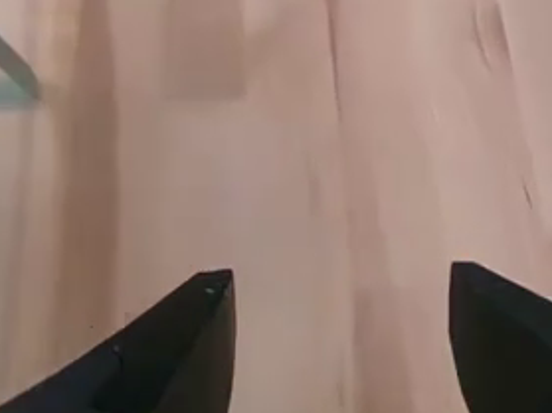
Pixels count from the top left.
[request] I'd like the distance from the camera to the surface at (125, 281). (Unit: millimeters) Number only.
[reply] 301
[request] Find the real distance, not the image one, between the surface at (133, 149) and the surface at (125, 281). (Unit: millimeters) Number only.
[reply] 67
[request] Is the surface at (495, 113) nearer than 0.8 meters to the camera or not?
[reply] Yep.
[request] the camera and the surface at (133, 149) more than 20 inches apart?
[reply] Nope.
